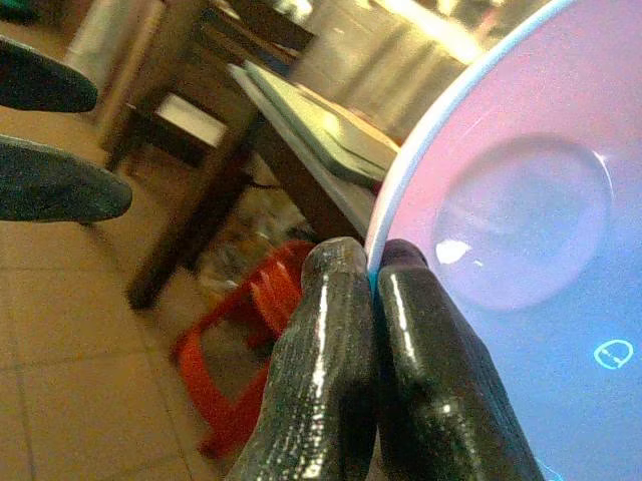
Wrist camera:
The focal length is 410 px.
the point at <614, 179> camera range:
13.4 cm
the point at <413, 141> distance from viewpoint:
8.1 cm
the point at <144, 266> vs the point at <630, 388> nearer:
The point at <630, 388>
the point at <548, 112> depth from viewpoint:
11.6 cm
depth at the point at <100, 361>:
95.4 cm
